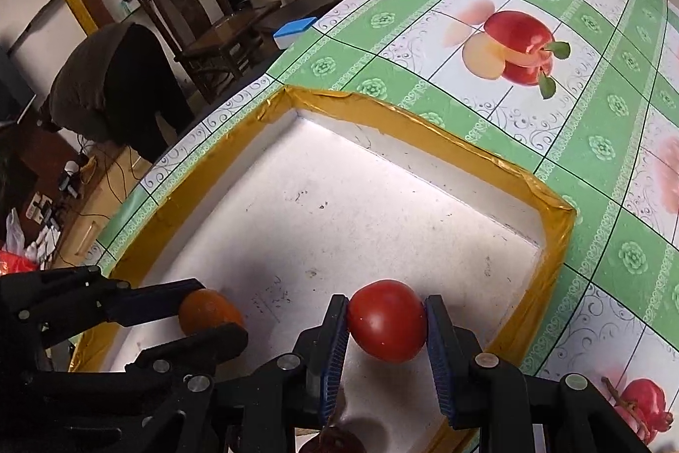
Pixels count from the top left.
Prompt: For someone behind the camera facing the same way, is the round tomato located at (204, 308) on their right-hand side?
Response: No.

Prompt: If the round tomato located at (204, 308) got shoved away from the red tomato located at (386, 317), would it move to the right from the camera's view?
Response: No.

